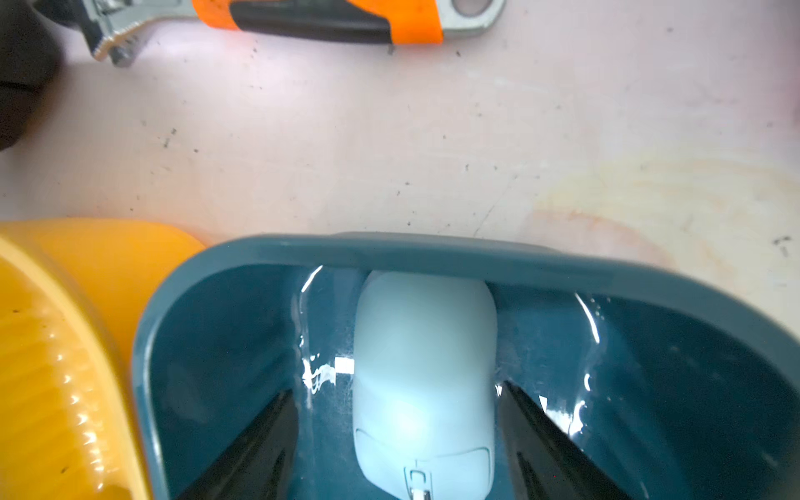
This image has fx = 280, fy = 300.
orange-handled wrench (x, y):
column 338, row 16
dark teal box pixel:
column 433, row 256
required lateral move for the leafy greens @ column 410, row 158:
not in this picture
